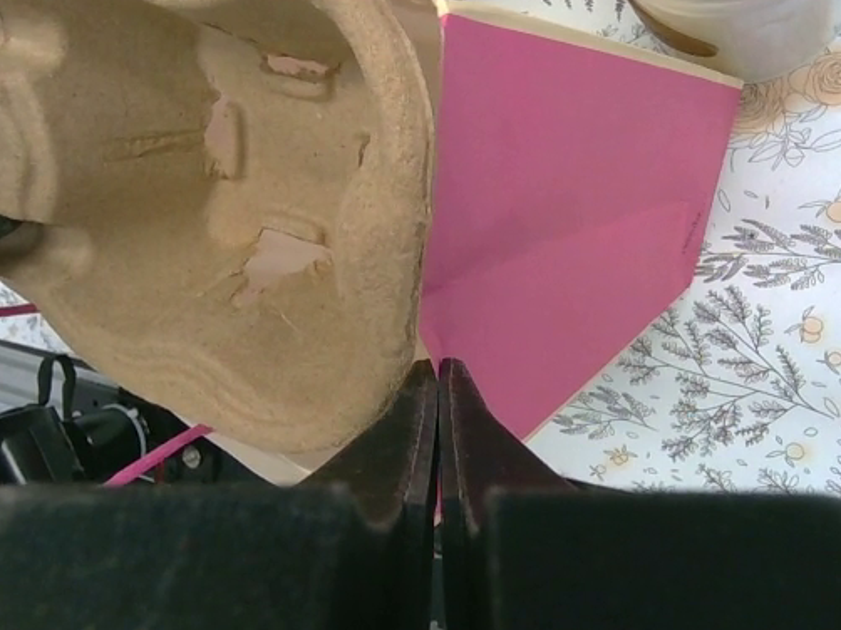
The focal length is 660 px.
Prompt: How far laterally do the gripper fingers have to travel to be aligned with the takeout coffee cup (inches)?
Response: Right by 4.7 inches.

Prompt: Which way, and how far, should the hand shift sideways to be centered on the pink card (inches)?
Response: Right by 1.5 inches.

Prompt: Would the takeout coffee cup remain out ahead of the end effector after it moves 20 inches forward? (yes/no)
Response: No.

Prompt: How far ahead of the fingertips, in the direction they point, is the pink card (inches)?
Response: 2.5 inches.

